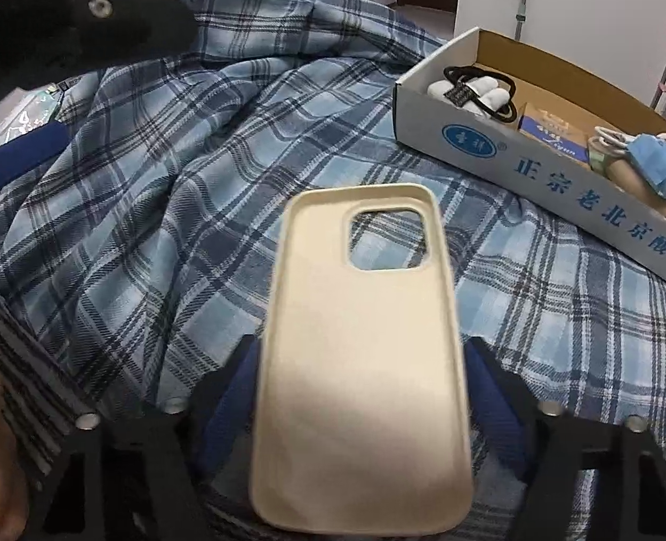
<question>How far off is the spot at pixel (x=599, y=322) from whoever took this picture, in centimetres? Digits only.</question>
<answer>12</answer>
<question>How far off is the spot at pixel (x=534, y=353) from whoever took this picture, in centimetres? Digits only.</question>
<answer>11</answer>
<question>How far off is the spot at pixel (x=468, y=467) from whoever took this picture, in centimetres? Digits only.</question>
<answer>9</answer>
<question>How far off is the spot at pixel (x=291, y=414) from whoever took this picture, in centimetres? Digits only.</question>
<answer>11</answer>
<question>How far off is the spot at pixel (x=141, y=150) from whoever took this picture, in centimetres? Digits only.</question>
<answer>21</answer>
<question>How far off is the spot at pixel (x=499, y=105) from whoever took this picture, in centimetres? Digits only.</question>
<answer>17</answer>
